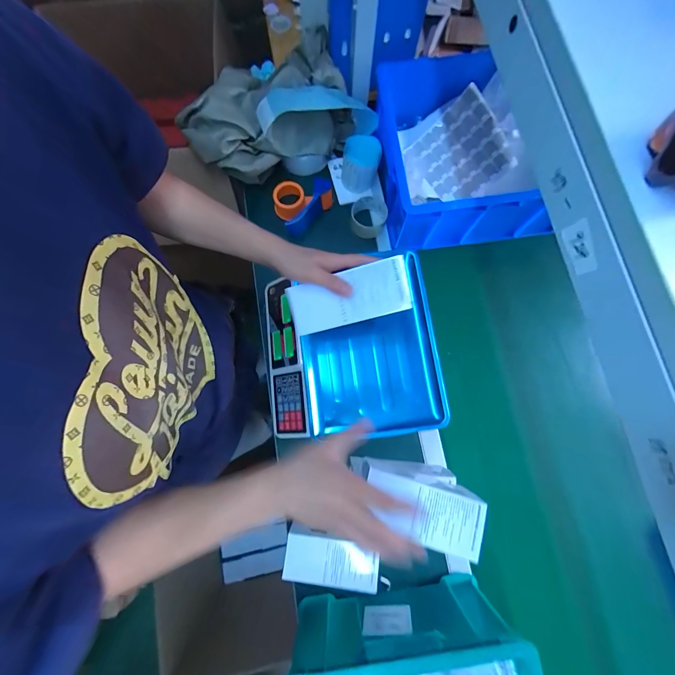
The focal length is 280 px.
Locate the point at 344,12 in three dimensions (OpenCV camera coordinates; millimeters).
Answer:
(16, -715, 622)

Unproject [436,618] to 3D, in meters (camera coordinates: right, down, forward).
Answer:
(0.166, 0.469, 0.473)

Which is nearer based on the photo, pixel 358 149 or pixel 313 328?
pixel 313 328

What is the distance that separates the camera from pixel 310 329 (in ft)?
1.329

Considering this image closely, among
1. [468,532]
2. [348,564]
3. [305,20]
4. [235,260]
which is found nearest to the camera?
[468,532]

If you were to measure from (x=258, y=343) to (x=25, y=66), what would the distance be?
1.753ft

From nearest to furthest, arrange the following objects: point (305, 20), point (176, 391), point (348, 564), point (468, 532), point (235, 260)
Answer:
point (176, 391), point (468, 532), point (348, 564), point (235, 260), point (305, 20)

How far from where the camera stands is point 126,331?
0.786ft

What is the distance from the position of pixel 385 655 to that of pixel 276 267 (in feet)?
1.836

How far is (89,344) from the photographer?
21.0 centimetres

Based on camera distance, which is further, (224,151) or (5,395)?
(224,151)

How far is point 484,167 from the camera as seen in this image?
2.124 feet

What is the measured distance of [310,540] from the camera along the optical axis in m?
0.494

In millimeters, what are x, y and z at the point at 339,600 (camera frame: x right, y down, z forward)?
(5, 492, 530)

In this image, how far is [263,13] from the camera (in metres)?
0.919

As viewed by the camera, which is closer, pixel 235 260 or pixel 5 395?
pixel 5 395

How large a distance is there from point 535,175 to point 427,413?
54.7 centimetres

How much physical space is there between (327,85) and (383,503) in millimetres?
841

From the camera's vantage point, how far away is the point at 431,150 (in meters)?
0.678

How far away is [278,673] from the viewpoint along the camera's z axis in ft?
3.090

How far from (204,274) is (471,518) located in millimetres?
687

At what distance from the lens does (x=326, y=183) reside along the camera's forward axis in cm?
67.2

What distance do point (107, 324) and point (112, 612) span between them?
5.007ft
